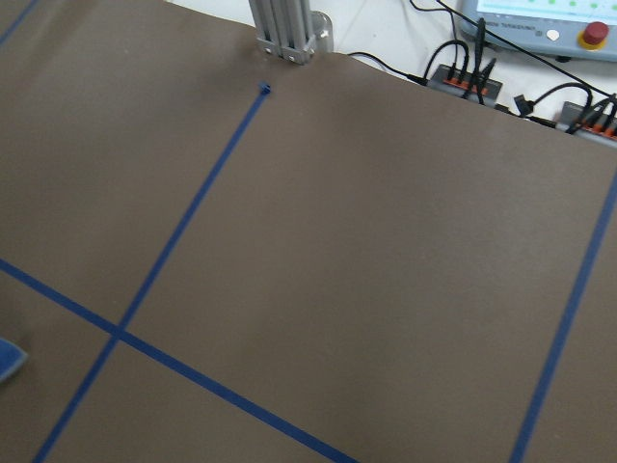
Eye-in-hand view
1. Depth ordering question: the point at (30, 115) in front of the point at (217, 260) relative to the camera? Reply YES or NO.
NO.
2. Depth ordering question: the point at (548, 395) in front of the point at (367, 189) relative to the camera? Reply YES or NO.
YES.
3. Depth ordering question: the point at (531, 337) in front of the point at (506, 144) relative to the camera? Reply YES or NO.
YES.
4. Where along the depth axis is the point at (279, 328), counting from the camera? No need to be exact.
448 mm.
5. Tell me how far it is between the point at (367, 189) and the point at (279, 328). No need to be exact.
176 mm.
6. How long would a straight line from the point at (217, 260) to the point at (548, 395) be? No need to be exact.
345 mm.
